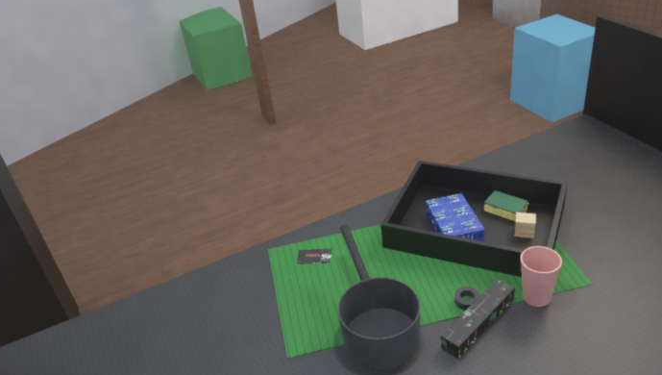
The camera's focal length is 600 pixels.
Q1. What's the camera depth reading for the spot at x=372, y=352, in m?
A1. 1.19 m

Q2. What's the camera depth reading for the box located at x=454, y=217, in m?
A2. 1.51 m

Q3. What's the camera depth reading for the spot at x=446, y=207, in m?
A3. 1.55 m

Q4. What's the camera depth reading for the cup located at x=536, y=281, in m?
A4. 1.25 m

